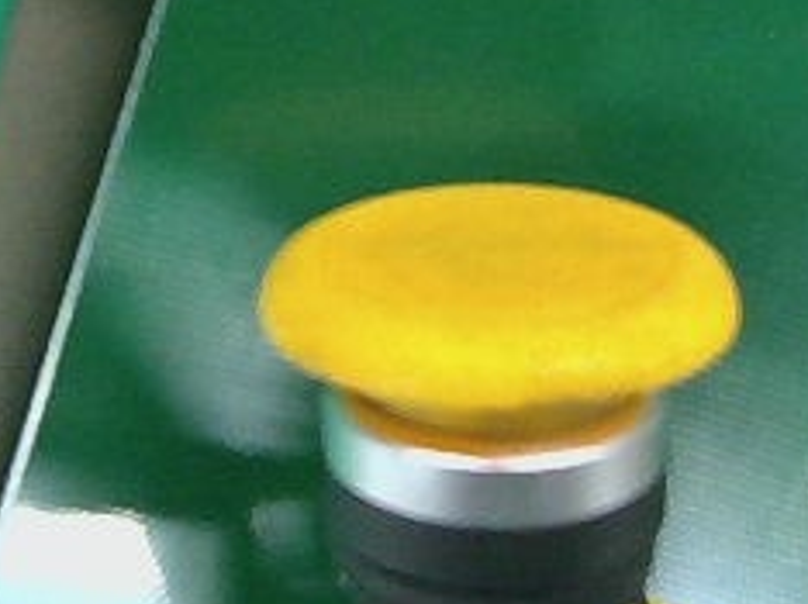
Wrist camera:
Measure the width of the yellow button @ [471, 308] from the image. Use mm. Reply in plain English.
About 40 millimeters across.
